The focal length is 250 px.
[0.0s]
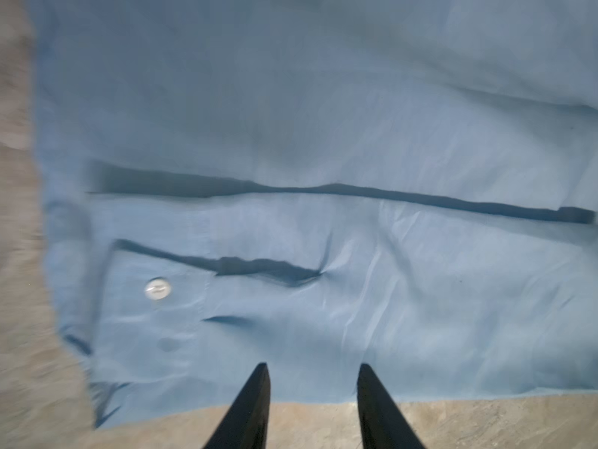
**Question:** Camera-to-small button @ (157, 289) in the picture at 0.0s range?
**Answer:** The camera is 16.0 cm from the small button @ (157, 289) in the picture at 0.0s.

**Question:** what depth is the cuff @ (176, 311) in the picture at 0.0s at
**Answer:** Approximately 16.7 cm.

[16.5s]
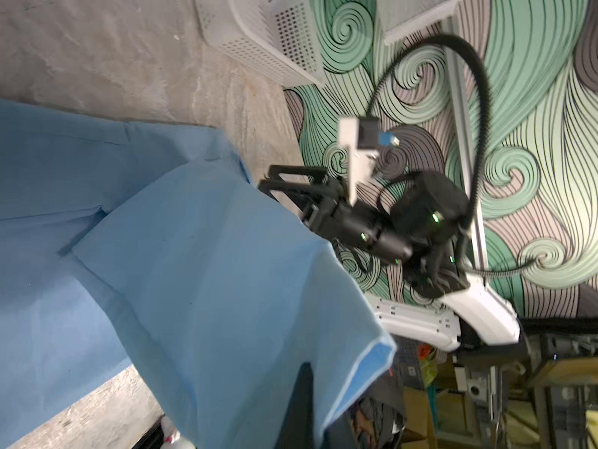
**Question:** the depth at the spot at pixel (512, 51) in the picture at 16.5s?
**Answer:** Maybe 53.0 cm.

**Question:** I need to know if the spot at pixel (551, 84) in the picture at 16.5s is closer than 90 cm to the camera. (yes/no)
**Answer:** yes

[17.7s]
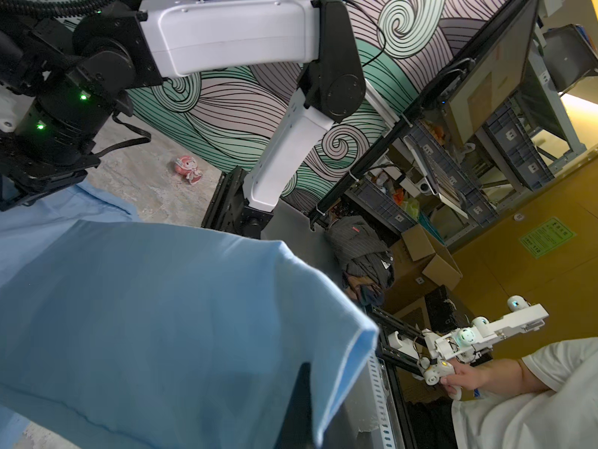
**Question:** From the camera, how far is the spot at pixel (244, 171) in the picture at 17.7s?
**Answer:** It's about 80.5 cm away.

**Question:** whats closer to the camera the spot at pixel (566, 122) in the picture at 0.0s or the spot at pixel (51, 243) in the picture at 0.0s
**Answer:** The spot at pixel (51, 243) in the picture at 0.0s, I think.

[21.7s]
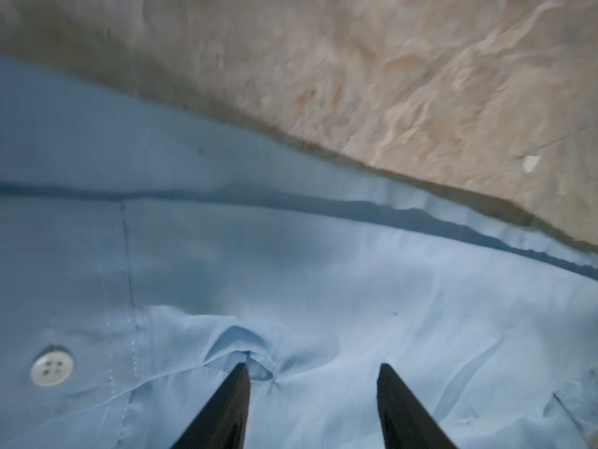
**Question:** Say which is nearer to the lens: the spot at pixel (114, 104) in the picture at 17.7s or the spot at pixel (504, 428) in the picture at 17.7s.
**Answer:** The spot at pixel (114, 104) in the picture at 17.7s is the nearer one.

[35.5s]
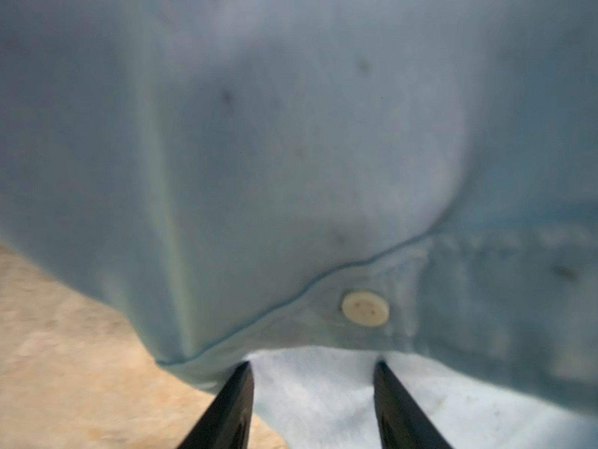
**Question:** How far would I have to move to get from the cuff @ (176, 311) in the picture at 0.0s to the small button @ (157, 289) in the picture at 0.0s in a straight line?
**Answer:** I'd say 1.9 cm.

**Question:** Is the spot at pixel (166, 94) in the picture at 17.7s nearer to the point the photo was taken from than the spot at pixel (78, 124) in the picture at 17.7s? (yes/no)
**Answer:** no

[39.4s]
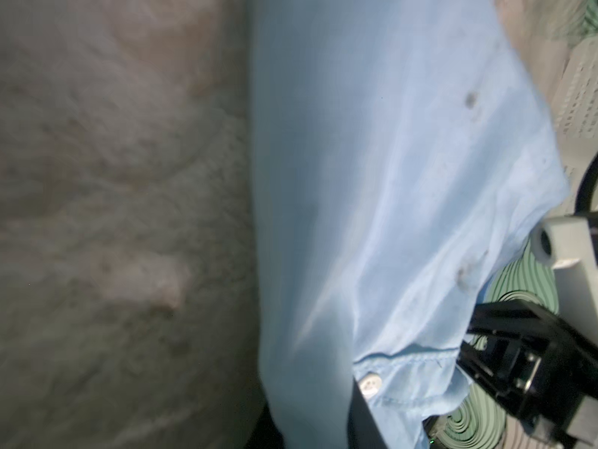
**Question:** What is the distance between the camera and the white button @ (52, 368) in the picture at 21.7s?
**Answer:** That's 11.4 cm.

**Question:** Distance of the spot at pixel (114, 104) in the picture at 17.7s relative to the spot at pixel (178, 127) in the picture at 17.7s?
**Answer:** About 47.6 cm, straight-line.

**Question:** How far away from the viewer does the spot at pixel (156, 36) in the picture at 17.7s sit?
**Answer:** Maybe 25.6 cm.

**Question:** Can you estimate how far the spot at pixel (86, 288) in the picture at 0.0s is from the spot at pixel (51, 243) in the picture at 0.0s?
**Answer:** My estimate is 3.0 cm.

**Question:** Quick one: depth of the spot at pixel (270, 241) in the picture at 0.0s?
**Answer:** Roughly 16.7 cm from the viewpoint.

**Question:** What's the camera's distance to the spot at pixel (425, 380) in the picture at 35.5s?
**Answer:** Maybe 9.3 cm.

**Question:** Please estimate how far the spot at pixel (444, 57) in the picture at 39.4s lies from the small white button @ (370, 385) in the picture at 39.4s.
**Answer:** Around 11.3 cm.

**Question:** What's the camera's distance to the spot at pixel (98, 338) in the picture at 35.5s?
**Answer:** Around 9.9 cm.

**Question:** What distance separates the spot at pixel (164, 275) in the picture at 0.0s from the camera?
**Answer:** 16.1 cm, roughly.

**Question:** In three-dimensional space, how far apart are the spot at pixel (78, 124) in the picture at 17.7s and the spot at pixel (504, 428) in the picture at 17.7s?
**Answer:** roughly 128.0 cm

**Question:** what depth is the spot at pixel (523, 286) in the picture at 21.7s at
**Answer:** That's 20.9 cm.

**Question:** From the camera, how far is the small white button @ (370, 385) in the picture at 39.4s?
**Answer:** Somewhere near 10.6 cm.

